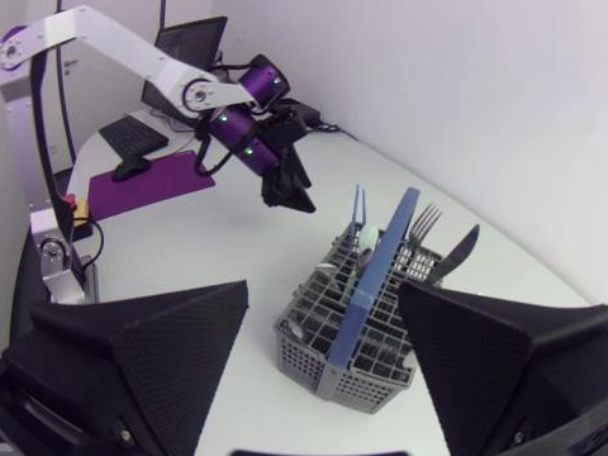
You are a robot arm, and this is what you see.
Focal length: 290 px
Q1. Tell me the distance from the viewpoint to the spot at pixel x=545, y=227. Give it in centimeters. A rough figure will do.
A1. Roughly 53 cm from the viewpoint.

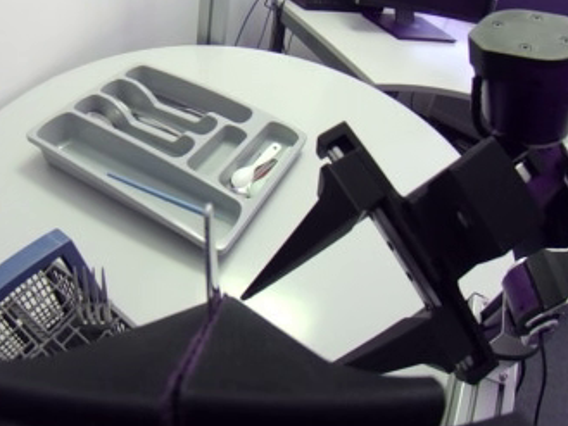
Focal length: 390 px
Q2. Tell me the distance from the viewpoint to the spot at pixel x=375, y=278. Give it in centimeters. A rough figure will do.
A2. Roughly 51 cm from the viewpoint.

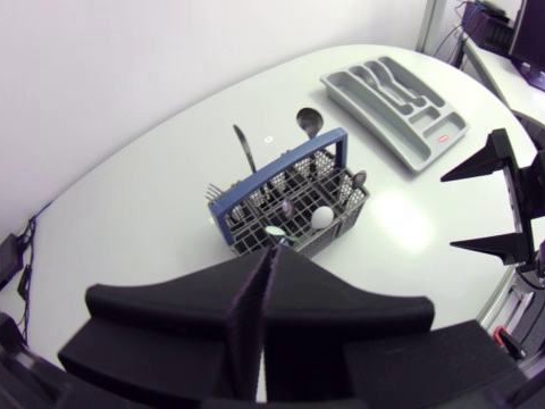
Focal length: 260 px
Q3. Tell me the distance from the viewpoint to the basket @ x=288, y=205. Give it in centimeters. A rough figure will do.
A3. Roughly 35 cm from the viewpoint.

